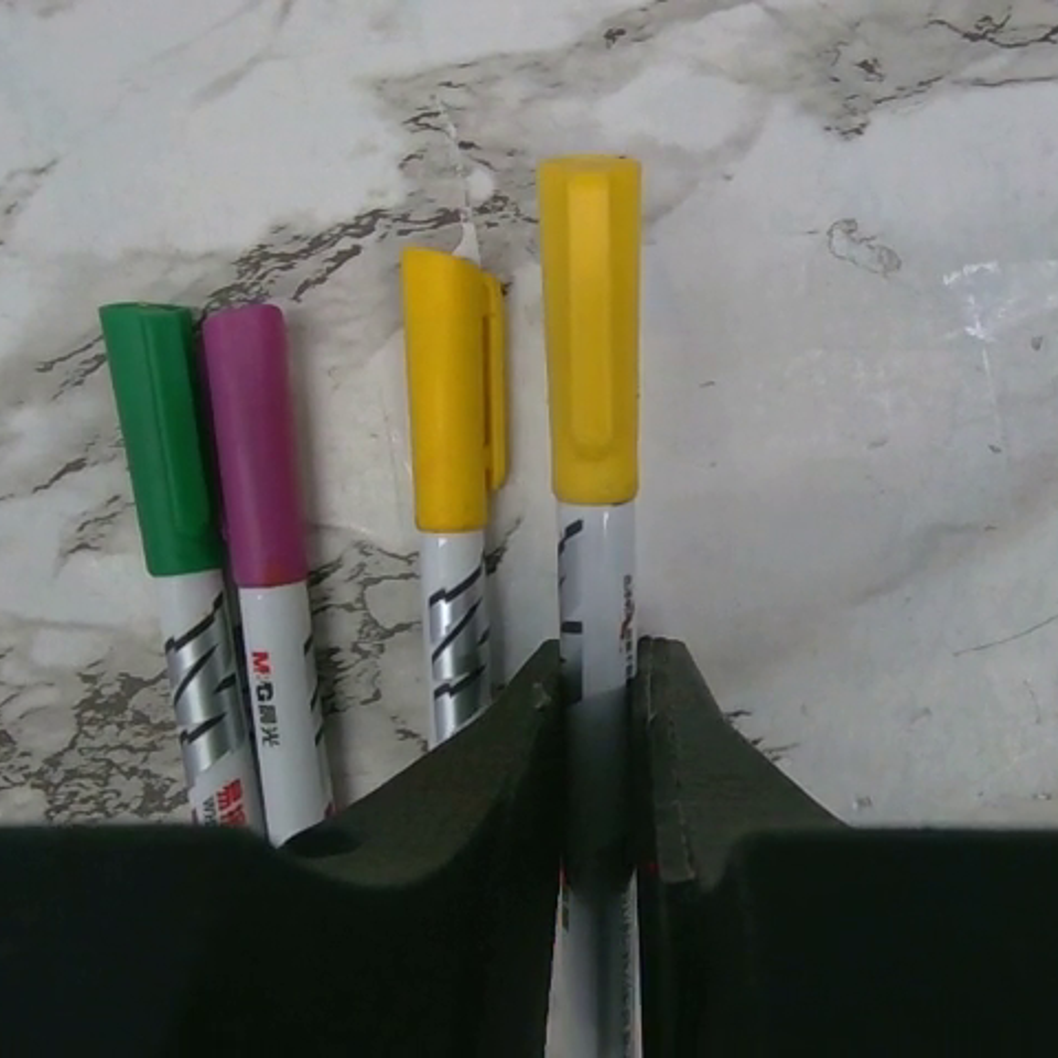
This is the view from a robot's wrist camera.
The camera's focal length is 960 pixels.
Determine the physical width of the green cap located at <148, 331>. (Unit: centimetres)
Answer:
1.2 cm.
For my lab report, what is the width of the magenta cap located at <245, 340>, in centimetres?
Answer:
1.1 cm.
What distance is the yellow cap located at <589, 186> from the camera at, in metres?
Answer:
0.106 m.
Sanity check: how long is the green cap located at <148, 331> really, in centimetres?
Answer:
4.0 cm.
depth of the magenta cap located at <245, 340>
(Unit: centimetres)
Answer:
13.9 cm.
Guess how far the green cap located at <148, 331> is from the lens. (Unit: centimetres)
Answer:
13.8 cm.
